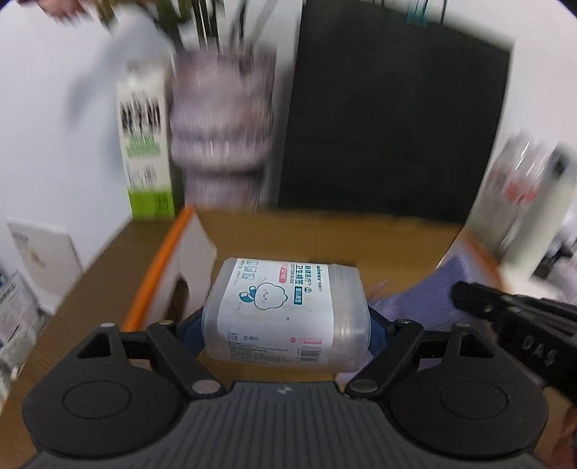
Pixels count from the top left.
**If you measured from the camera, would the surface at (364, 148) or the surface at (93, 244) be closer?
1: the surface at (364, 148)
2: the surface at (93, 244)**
1

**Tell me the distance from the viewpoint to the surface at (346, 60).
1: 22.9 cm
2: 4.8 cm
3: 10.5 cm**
1

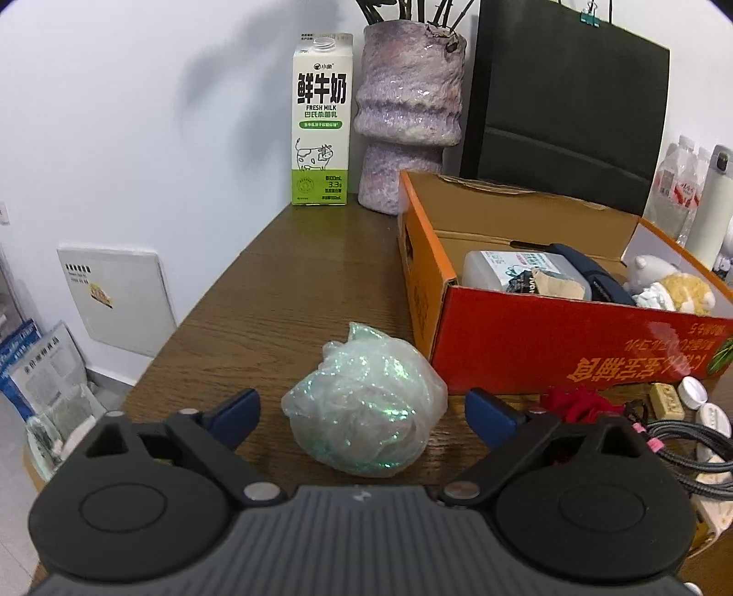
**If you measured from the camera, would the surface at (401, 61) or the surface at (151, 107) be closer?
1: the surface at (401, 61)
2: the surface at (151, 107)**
1

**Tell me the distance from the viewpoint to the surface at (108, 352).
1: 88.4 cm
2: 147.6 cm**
1

